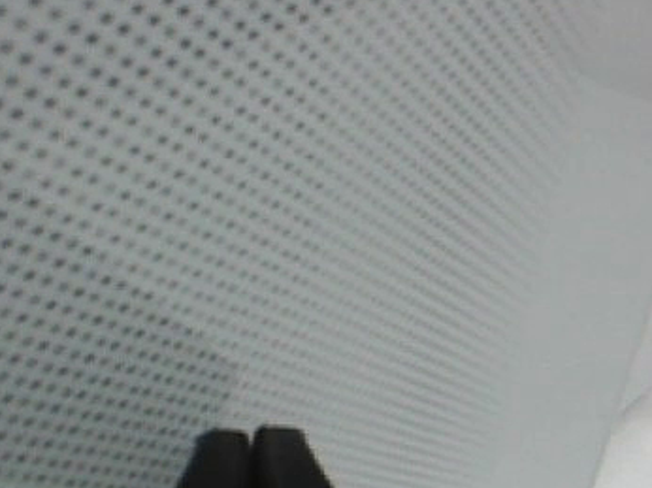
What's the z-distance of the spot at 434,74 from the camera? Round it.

about 13 cm

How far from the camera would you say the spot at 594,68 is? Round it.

about 17 cm

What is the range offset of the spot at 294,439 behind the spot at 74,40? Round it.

about 2 cm

